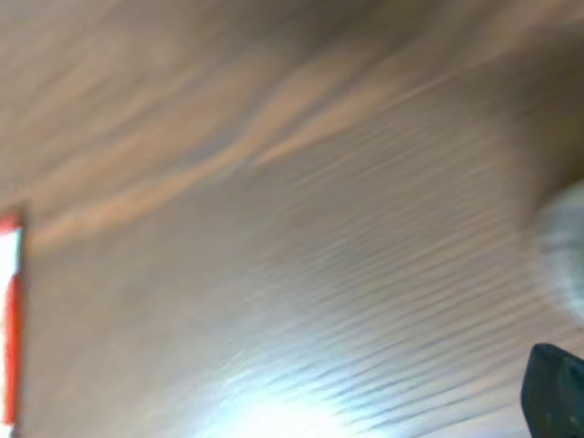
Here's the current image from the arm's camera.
If I'm looking through this camera, how far away is the spot at pixel <581, 86>? Answer in cm. -> 24.8 centimeters
Distance, the spot at pixel <581, 86> to the spot at pixel <390, 425>? Answer in cm. -> 17.7 centimeters
Distance from camera to the spot at pixel <168, 241>: does it exceed 60 centimeters? True or false? -> false
What's the depth of the spot at pixel <390, 425> in this frame? Answer in cm. -> 26.0 centimeters
I want to know how far the spot at pixel <519, 96> is from the camera. Answer in cm. -> 25.1 centimeters
Say the depth of the spot at pixel <481, 65>. Answer in cm. -> 25.3 centimeters
